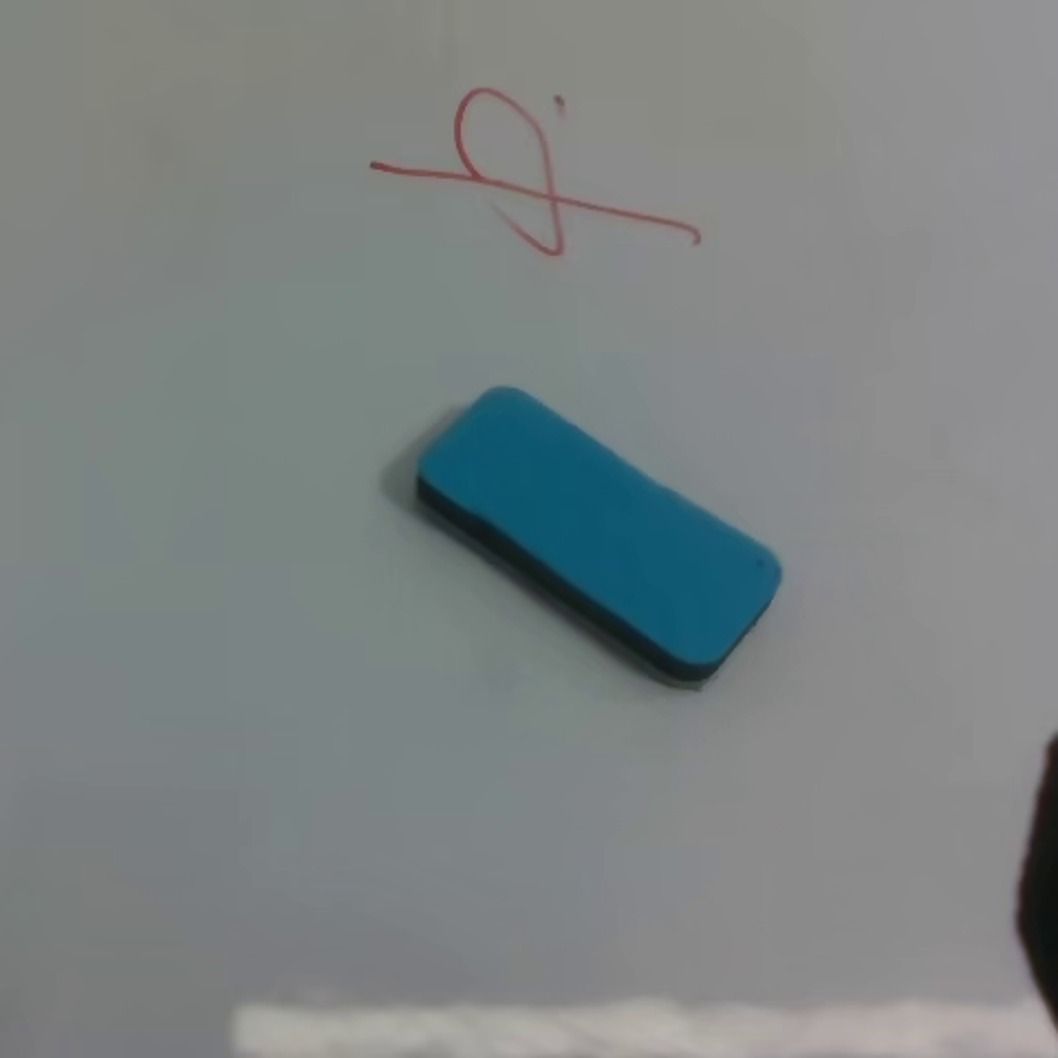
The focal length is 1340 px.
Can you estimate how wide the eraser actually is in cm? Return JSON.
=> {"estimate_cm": 4.6}
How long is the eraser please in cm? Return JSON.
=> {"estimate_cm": 10.7}
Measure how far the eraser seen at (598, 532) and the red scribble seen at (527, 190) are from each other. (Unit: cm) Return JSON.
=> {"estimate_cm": 14.1}
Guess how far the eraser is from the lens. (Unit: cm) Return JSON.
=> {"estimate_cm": 40.0}
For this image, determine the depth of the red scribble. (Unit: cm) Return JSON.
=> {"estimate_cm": 47.4}
